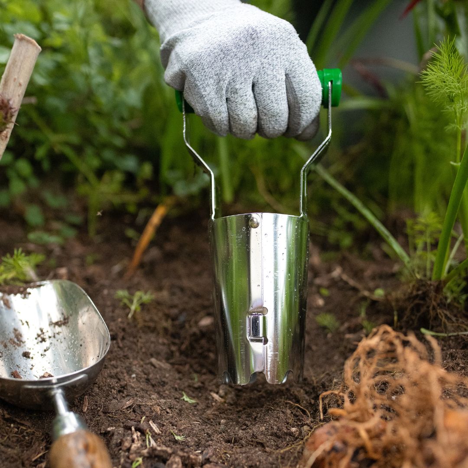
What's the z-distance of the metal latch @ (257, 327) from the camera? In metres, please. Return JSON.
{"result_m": 0.430}
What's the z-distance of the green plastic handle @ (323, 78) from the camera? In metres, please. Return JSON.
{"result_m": 0.486}
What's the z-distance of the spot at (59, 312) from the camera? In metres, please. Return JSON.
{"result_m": 0.479}
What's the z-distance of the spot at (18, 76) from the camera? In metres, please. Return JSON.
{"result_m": 0.435}
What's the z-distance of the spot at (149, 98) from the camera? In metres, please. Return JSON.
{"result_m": 0.707}
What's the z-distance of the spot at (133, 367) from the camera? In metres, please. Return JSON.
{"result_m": 0.471}
